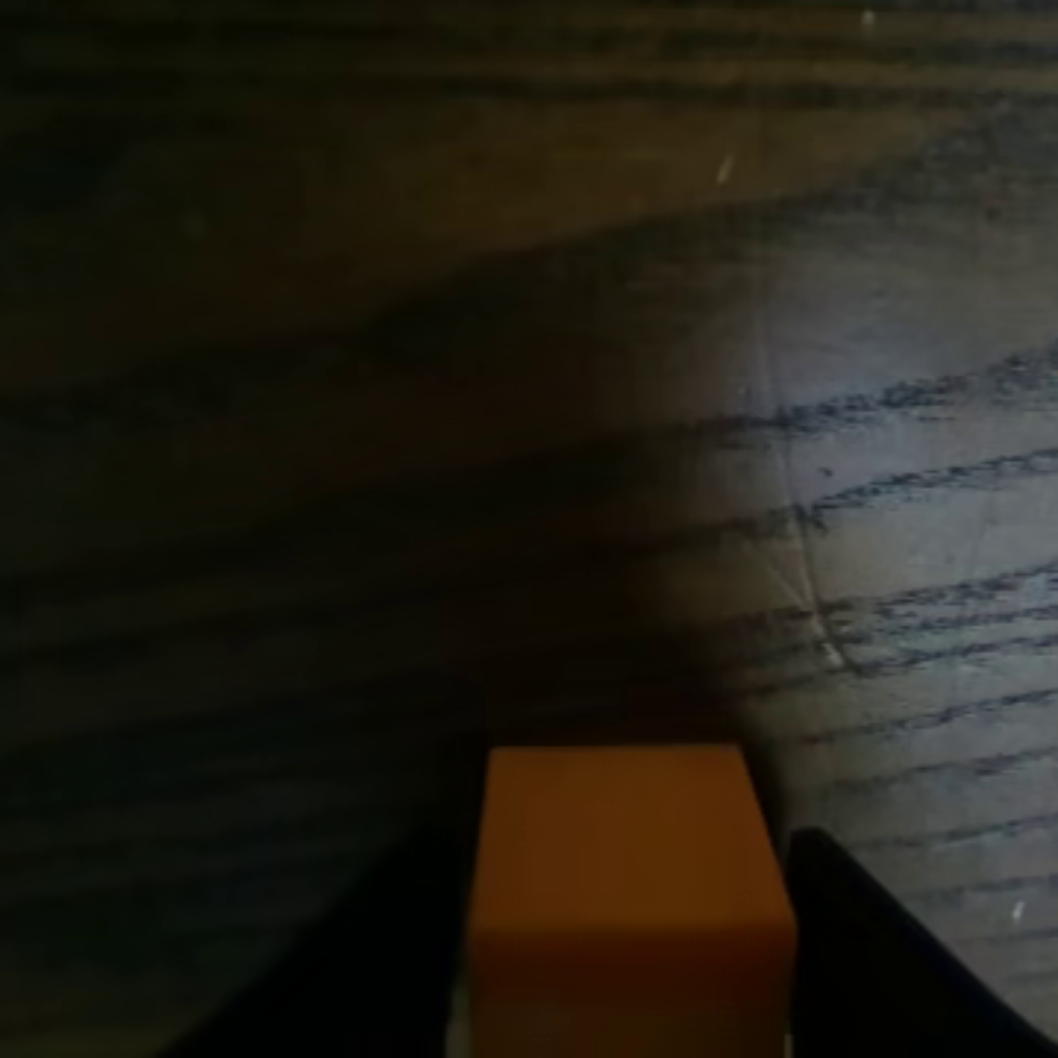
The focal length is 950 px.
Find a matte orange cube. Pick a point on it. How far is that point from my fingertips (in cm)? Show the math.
Where the fingertips would meet: at (610, 883), depth ≈ 9.7 cm
Matte orange cube: at (630, 906), depth ≈ 7.5 cm
Ahead = object depth − fingertip depth = 7.5 − 9.7 = -2.2 cm
Right of the fingertips ≈ 0.2 cm
Down from the fingertips ≈ -0.6 cm
Total distance = √(ahead² + right² + down²) = √((-2.2)² + 0.2² + (-0.6)²) = 2.3 cm
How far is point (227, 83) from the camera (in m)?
0.076
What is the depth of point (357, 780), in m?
0.097
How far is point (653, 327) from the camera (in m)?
0.084
